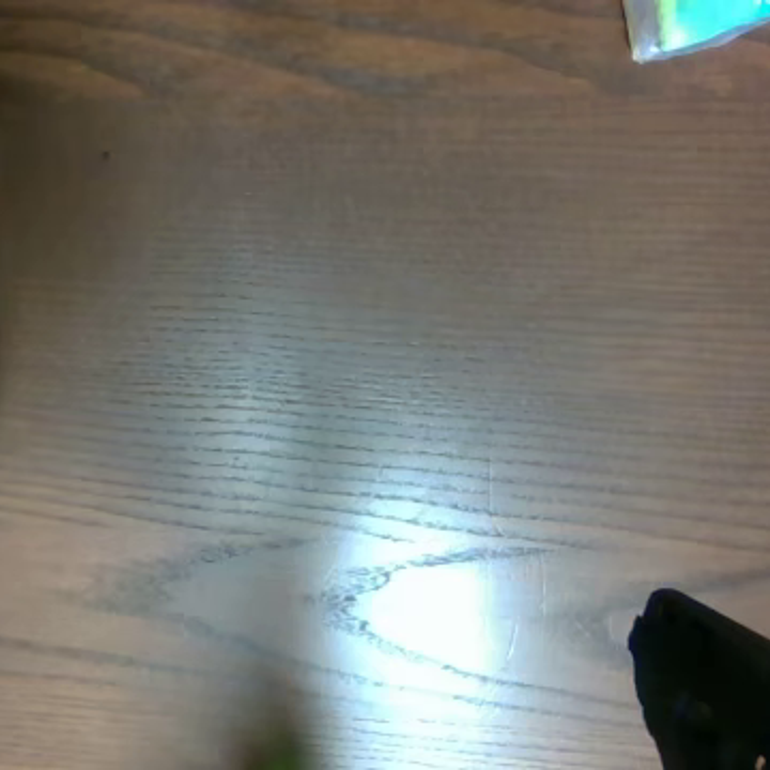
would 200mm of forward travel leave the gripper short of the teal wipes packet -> nope
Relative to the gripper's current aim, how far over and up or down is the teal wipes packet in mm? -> right by 113 / up by 76
